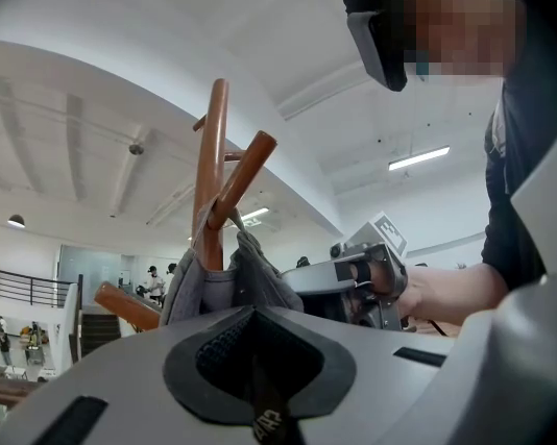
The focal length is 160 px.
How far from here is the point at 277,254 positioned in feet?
15.88

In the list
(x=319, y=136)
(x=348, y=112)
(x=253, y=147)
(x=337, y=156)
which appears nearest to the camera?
(x=253, y=147)

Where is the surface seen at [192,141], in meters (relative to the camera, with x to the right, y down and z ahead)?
(-0.505, -0.503, 0.809)

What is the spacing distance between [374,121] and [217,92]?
3034 mm

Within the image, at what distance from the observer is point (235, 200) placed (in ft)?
0.42

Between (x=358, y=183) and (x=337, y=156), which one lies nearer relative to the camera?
(x=337, y=156)

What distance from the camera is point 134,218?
4179 millimetres

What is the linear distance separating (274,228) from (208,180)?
4703mm

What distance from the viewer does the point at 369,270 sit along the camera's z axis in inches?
6.07

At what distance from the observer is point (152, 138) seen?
1.98m

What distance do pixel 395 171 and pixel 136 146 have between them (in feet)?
15.59

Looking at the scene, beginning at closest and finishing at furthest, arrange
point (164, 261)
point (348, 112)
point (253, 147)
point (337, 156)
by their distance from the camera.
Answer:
point (253, 147), point (348, 112), point (337, 156), point (164, 261)

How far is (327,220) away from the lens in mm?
2544

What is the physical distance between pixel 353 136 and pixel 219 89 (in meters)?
3.03

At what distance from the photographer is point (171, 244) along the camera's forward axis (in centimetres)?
519.1

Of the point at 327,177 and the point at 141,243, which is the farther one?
the point at 141,243

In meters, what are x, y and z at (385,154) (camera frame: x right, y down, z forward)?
(2.225, -1.394, 2.883)

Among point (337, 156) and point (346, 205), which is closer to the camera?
point (337, 156)

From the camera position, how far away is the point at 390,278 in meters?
0.15

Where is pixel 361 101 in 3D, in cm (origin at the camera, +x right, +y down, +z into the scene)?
(126.8, -177.7, 192.8)

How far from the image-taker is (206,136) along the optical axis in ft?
0.58

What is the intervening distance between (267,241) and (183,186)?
305.0cm

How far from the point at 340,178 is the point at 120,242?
6.88 metres
